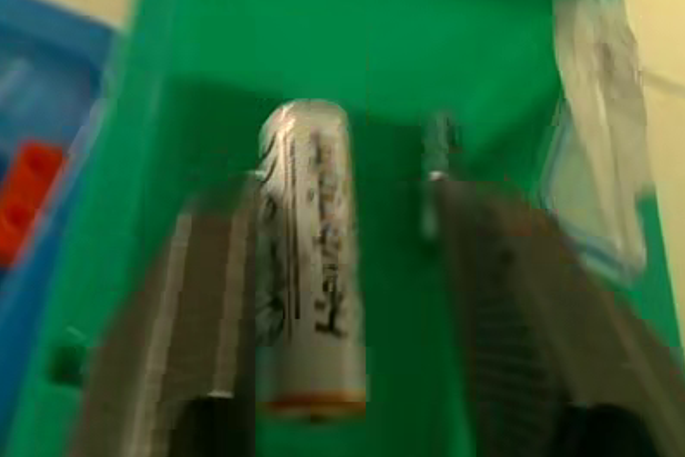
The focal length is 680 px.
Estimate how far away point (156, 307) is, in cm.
6.6
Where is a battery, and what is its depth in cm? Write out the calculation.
Pixel: (309, 257)
Endpoints: (310, 100), (312, 419)
Size in the image = √((312 - 310)² + (419 - 100)²) = 319 px
Physical size ≈ 5.1 cm
Depth = focal length × physical size / size in the image = 680 × 5.1 / 319 = 10.9 cm
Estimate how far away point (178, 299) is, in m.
0.067
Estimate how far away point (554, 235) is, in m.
0.074
